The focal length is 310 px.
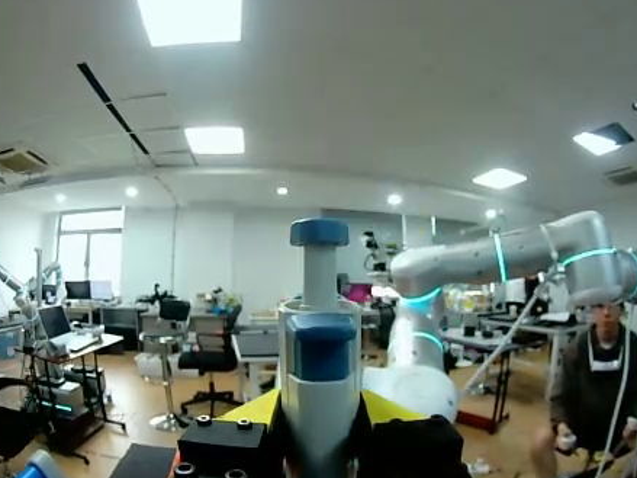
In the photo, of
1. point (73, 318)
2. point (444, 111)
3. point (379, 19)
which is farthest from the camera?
point (73, 318)

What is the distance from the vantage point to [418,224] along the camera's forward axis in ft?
19.598

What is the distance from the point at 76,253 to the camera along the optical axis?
4504 mm

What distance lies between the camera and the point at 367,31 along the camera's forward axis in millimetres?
1586

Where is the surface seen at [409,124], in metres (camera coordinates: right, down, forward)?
(0.881, -1.138, 2.783)

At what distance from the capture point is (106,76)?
5.423 ft

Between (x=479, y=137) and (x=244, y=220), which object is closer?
(x=479, y=137)

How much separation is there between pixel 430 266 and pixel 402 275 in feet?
0.205

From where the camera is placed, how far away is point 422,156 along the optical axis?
138.05 inches

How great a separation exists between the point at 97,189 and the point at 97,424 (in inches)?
136.03

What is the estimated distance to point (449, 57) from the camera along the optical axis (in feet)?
5.659

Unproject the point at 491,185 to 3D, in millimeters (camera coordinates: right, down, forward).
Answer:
(2660, -902, 4216)

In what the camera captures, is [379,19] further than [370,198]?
No

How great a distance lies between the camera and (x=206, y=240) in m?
5.013

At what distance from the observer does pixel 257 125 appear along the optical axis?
2849 mm

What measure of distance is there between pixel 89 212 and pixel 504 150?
6710 millimetres

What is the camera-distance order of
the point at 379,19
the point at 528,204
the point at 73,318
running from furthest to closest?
1. the point at 528,204
2. the point at 73,318
3. the point at 379,19

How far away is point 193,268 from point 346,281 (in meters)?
2.701

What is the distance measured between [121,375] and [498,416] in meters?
4.110

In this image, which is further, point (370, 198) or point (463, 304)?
point (370, 198)

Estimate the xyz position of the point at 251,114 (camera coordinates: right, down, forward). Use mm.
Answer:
(-598, -1150, 2609)

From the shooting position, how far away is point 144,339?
6.599 ft

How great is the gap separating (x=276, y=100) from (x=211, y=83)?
1.919 ft
